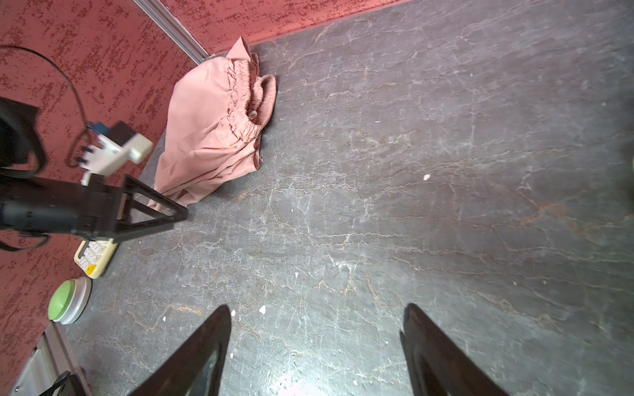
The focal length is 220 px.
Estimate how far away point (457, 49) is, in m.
0.28
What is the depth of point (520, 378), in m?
0.16
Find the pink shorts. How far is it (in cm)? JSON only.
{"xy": [212, 137], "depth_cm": 42.0}
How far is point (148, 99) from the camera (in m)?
0.61
